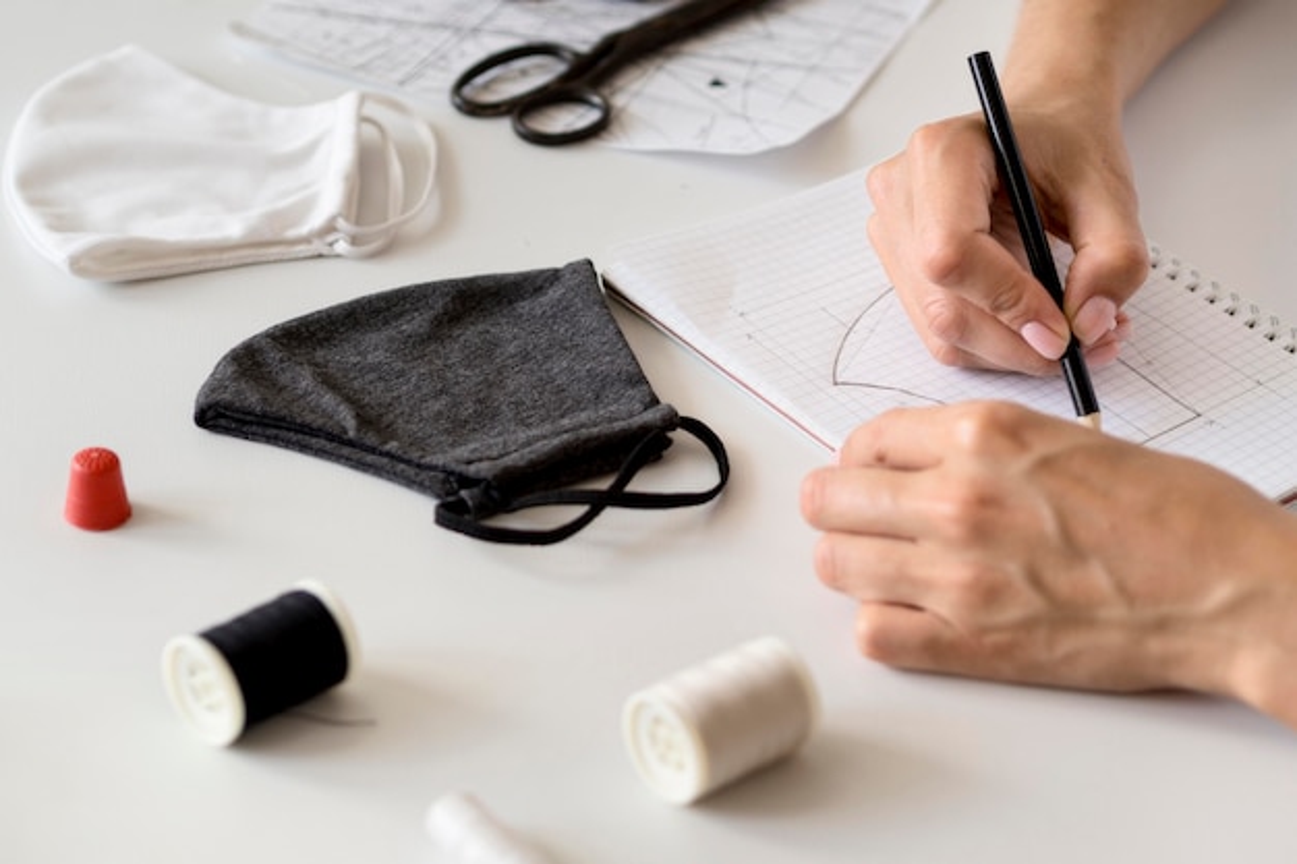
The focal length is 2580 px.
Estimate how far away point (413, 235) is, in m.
0.936
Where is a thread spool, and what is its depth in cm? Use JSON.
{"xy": [719, 720], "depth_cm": 68.3}
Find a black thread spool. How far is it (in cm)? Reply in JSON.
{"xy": [260, 661], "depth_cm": 69.7}
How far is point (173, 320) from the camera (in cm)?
87.9
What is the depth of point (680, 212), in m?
0.953
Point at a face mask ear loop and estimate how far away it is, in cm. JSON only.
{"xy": [394, 187], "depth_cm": 95.5}
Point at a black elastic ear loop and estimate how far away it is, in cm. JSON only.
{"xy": [593, 496], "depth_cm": 79.0}
